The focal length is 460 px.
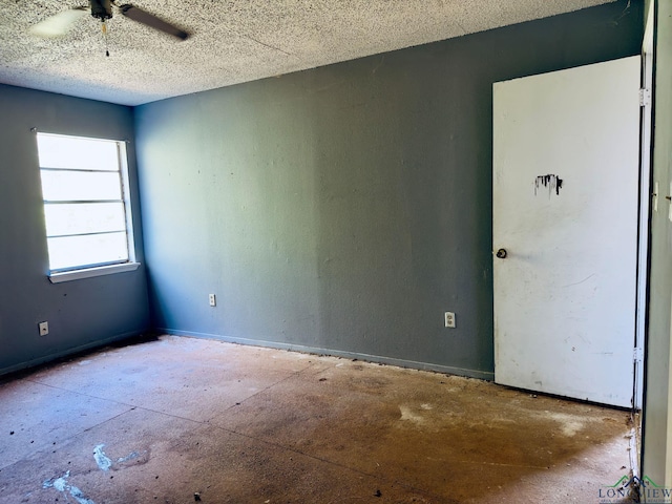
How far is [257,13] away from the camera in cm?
263

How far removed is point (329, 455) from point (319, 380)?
102 centimetres

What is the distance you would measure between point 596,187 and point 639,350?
3.09 feet

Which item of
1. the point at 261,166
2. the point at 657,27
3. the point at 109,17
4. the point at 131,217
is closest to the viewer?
the point at 657,27

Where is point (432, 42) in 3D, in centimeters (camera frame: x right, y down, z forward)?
(67, -146, 319)

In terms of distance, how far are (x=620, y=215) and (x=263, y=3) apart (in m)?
2.32

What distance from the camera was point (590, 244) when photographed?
2.68 m

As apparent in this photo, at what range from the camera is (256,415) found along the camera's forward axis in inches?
112

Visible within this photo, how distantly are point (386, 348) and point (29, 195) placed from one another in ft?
10.9

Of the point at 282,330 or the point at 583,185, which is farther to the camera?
the point at 282,330

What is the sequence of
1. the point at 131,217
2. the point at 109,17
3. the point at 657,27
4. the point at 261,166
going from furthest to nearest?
1. the point at 131,217
2. the point at 261,166
3. the point at 109,17
4. the point at 657,27

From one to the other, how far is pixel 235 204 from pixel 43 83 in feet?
6.11

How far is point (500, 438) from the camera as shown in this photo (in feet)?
7.91

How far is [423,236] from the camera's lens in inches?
132

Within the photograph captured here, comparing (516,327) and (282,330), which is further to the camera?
(282,330)

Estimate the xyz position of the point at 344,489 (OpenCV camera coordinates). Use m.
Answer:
(0.04, 1.07, 2.04)

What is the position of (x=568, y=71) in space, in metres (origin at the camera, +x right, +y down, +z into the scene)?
(1.36, -1.05, 2.66)

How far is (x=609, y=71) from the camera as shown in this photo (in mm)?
2539

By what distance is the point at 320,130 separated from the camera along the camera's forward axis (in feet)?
12.2

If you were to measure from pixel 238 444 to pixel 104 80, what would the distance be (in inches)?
125

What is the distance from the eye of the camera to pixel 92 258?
4.56m

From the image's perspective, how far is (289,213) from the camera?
3975 mm

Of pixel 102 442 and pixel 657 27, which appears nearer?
pixel 657 27
